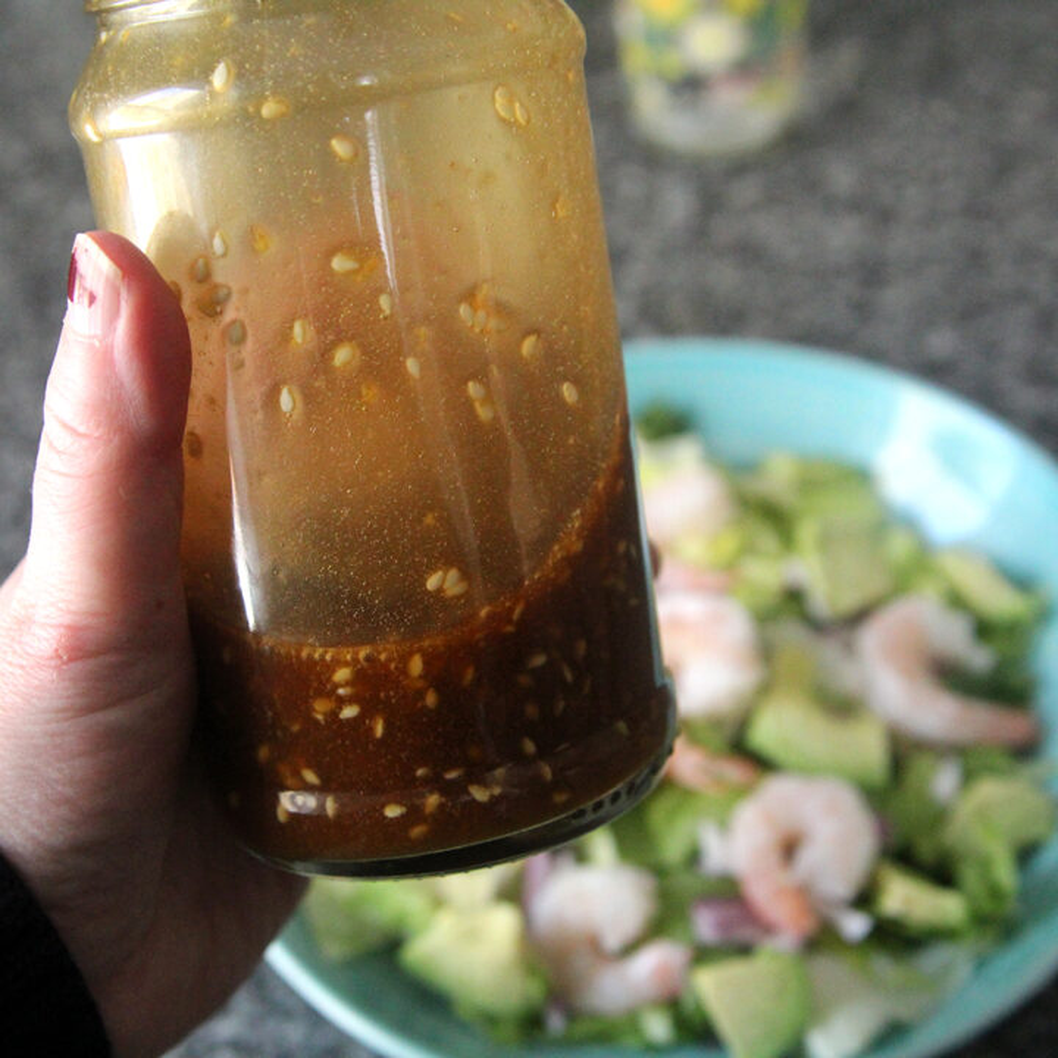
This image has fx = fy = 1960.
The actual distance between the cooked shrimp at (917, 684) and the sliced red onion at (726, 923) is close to 0.091 meters.
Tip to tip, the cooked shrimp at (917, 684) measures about 0.054 meters.
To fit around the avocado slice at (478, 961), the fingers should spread 0.027 meters.
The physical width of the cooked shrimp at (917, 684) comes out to 0.032 meters.
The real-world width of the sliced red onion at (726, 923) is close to 0.012 meters.
